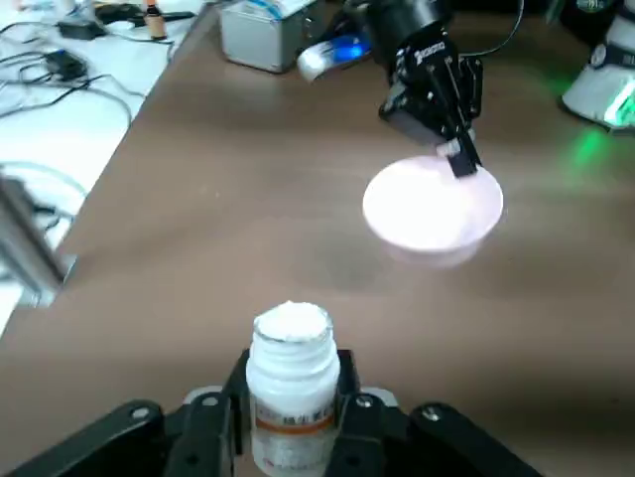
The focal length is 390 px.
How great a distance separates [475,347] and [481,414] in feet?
0.263

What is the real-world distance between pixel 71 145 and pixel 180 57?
0.406 meters

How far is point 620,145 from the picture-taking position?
2.589 ft

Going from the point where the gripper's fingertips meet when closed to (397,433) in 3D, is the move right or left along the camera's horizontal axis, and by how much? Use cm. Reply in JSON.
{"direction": "right", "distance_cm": 2.9}

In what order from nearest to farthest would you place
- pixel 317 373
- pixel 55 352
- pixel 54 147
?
pixel 317 373 → pixel 55 352 → pixel 54 147

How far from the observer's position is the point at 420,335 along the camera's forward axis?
468 mm

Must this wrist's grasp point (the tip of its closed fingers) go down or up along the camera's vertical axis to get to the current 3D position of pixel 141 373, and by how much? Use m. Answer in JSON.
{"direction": "down", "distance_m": 0.090}

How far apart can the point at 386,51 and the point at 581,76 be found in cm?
74.2

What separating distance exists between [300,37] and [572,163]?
67.4 cm

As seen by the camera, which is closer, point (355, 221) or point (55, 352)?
point (55, 352)

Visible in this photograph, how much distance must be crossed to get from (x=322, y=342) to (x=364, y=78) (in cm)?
92.1

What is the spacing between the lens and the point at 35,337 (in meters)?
0.437

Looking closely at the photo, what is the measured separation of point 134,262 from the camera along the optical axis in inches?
20.38

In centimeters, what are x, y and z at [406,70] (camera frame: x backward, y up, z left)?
(-35.5, 16.1, -8.1)

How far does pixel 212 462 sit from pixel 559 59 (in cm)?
135.3

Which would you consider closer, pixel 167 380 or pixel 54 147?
pixel 167 380

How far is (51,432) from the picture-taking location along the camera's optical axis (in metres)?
0.373

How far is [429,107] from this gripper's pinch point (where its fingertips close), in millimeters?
295

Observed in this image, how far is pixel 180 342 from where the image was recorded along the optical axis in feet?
1.460

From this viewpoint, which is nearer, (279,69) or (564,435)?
(564,435)

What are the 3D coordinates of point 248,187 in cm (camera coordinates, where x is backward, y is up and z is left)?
(-63.6, 9.3, 11.7)

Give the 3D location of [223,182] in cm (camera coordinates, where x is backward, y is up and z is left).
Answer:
(-64.0, 10.2, 15.9)

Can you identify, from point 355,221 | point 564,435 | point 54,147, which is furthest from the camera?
point 54,147

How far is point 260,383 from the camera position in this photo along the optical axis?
0.409 feet

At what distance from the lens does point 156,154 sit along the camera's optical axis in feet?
2.240

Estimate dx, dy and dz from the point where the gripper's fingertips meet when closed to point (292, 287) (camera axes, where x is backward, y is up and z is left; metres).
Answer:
(-0.350, -0.007, 0.027)

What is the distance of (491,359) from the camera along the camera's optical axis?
1.484 ft
